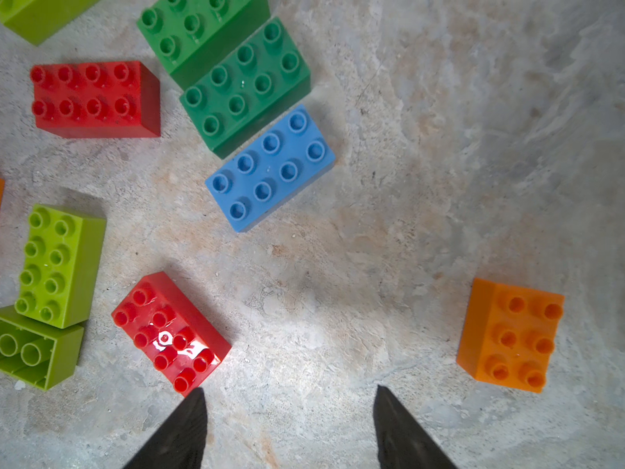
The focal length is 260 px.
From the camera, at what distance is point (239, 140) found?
15.0 centimetres

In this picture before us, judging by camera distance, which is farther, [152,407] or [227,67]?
[152,407]

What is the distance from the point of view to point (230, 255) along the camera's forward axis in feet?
0.525

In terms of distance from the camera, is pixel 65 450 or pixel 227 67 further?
pixel 65 450

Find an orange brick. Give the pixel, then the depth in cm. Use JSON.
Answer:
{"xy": [509, 335], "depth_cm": 13.9}

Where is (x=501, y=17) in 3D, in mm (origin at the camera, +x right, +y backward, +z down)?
(101, -159, -110)

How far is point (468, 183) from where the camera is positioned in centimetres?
15.8

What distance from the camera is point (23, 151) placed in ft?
0.526

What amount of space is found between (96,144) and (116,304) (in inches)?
3.87

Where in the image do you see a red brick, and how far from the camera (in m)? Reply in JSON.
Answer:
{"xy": [171, 333], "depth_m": 0.144}

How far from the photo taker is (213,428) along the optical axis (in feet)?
0.529

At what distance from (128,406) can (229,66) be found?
20.8cm

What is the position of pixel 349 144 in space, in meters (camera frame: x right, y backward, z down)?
(0.021, -0.159, -0.049)

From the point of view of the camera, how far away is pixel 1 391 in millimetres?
161

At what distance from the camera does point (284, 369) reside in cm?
16.0

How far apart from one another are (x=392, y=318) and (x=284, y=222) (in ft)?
0.275

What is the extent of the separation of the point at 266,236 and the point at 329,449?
0.130m

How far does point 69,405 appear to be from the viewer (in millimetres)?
162
